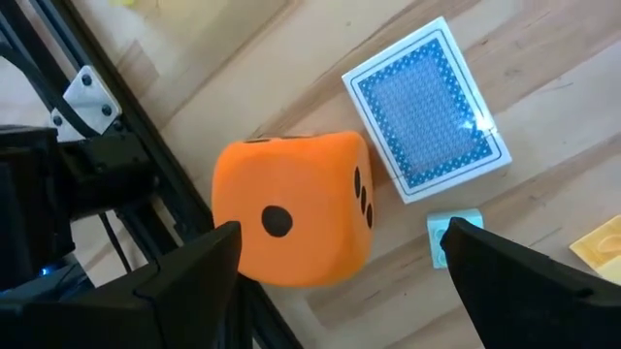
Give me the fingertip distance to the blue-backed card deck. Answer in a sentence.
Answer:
The gap from the gripper tips to the blue-backed card deck is around 11 cm.
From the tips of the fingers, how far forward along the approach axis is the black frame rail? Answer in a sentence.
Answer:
To be level with the black frame rail, the gripper must still advance 15 cm.
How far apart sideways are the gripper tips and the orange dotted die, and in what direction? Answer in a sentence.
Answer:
The arm's lateral step to align the jaws with the orange dotted die is 2 cm to the left.
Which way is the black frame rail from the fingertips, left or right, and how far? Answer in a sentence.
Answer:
Laterally, the black frame rail lies away from the gripper tips by 13 cm to the left.
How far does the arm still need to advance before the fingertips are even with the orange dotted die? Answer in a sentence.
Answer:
The gripper's remaining advance to be level with the orange dotted die is 5 cm.
